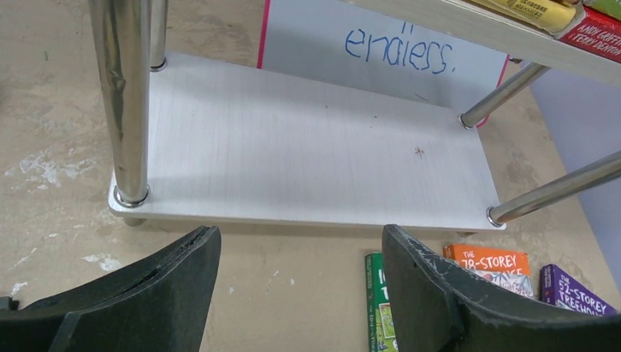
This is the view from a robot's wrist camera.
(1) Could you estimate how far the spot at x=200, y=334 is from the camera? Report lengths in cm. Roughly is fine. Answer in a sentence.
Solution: The distance between the lens and the spot at x=200, y=334 is 13 cm.
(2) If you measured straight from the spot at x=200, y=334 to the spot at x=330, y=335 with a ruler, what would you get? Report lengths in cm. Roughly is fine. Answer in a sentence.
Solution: distance from the spot at x=200, y=334 to the spot at x=330, y=335 is roughly 33 cm
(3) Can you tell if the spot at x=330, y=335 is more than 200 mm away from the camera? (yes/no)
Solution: yes
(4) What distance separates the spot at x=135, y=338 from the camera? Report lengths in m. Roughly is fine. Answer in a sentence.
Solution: Relative to the camera, the spot at x=135, y=338 sits at a depth of 0.08 m.
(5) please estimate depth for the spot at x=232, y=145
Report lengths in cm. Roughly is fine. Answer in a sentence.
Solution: The distance between the lens and the spot at x=232, y=145 is 41 cm.
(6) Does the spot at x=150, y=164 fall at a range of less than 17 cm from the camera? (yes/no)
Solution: no
